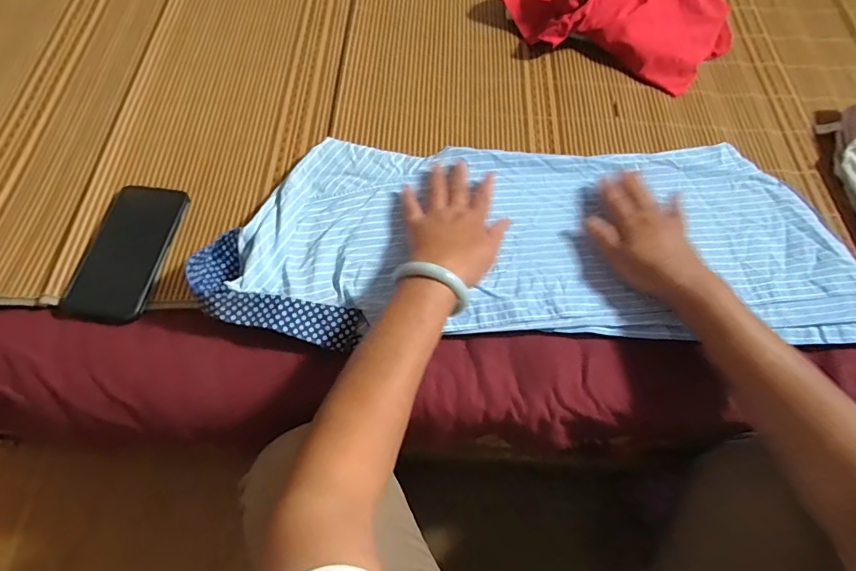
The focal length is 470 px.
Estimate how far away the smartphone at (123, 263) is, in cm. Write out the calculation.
Edges: (161, 188), (93, 321)
True size across the view ≈ 16.2 cm
Size in the image = sqrt((161 - 93)^2 + (321 - 188)^2) = 149 px
Depth = focal length * true size / size in the image = 470 * 16.2 / 149 = 51.1 cm
